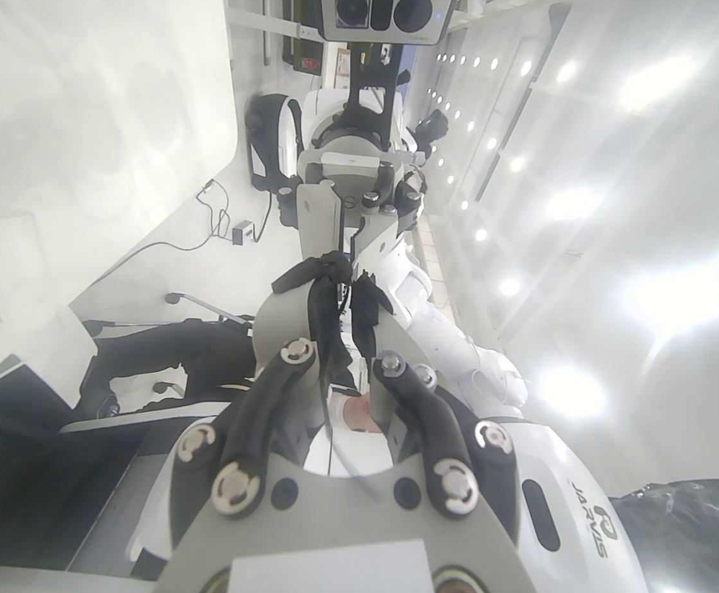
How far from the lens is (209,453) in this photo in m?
0.069

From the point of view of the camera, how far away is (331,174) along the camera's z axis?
0.638 ft

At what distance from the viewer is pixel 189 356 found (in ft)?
2.887

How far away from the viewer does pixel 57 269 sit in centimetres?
22.9

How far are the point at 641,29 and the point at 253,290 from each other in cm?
600.5

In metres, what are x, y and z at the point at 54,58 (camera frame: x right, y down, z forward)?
(-0.221, -0.173, 0.198)

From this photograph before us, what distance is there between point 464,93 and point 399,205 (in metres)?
7.417

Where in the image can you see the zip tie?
[323,372]

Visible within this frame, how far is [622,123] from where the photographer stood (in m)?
3.933

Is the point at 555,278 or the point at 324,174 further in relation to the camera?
the point at 555,278

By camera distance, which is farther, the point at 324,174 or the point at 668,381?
the point at 668,381

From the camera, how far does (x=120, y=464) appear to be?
550 mm

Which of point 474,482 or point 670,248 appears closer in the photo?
point 474,482

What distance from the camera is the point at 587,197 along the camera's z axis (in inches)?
167.32

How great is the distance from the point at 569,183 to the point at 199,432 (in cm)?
578.3

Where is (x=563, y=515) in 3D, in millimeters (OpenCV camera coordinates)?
(244, 263, 354)

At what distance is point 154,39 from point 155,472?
0.680 m

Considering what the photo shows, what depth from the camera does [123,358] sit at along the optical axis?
2.467 feet
